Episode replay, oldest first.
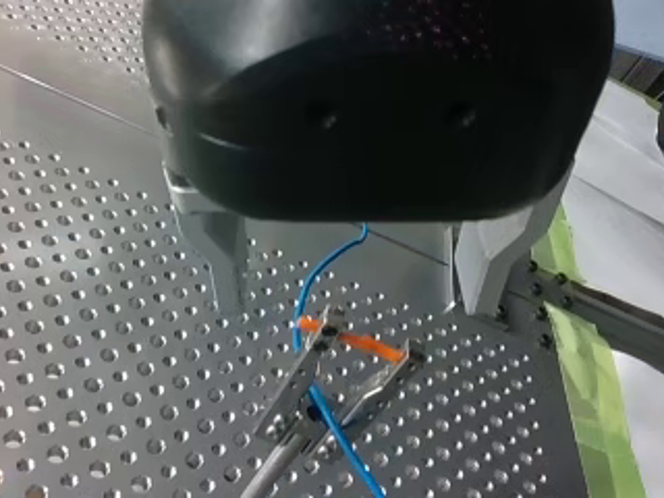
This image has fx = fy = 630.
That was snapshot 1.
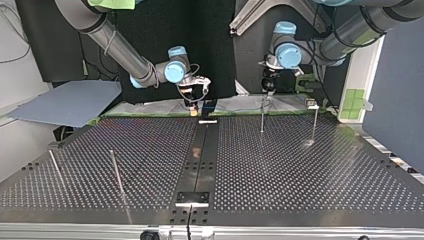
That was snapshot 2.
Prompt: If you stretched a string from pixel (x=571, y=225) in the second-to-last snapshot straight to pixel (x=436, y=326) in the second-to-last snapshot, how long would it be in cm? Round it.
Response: 28

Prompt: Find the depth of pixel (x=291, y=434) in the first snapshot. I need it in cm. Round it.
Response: 21

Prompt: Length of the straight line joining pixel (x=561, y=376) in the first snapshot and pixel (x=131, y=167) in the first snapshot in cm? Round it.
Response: 35

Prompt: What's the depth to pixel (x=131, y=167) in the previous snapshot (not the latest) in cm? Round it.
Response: 44

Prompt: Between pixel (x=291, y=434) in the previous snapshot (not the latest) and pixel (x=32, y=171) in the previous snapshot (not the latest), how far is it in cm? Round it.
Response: 28

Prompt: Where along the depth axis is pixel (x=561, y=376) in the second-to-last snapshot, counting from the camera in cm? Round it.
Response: 47

